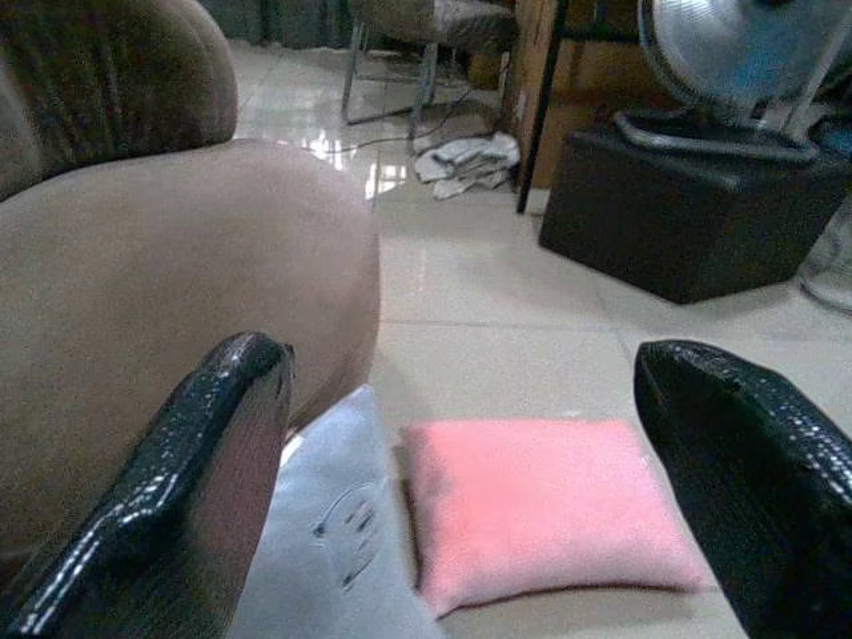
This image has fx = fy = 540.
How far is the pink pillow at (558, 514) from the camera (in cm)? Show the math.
True size ≈ 20.6 cm
Opposite edges: (549, 421), (565, 585)
Apparent size = √((565 - 549)² + (585 - 421)²) = 165 px
Distance = focal length × true size / apparent size = 540 × 20.6 / 165 = 67.4 cm
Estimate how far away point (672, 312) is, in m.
1.152
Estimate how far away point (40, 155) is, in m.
0.748
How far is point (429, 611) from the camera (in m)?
0.594
